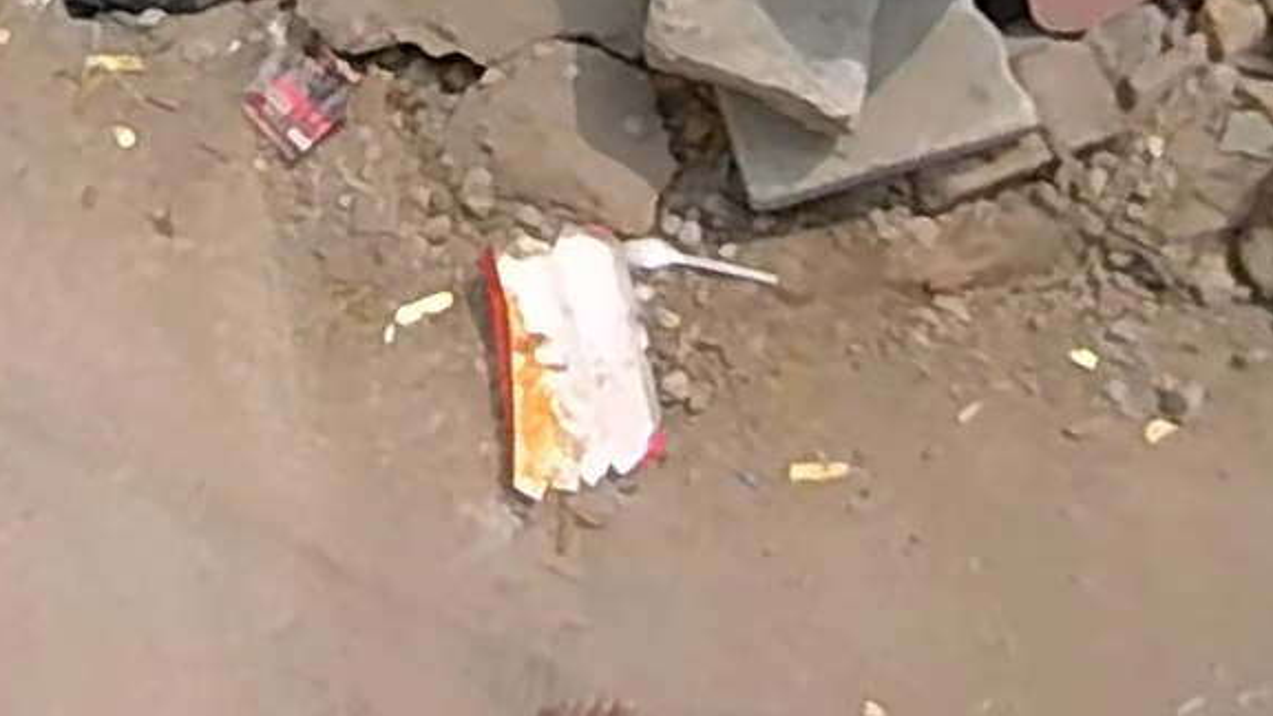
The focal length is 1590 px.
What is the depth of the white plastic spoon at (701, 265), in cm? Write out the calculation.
Edges: (625, 259), (775, 272)
Physical span across the line of sight: about 14.9 cm
Span in pixels = sqrt((775 - 625)^2 + (272 - 259)^2) = 151 px
Depth = focal length * physical span / span in pixels = 1590 * 14.9 / 151 = 156.9 cm
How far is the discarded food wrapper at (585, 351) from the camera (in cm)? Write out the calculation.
Edges: (562, 235), (587, 491)
Physical span across the line of sight: about 25.2 cm
Span in pixels = sqrt((587 - 562)^2 + (491 - 235)^2) = 257 px
Depth = focal length * physical span / span in pixels = 1590 * 25.2 / 257 = 155.9 cm
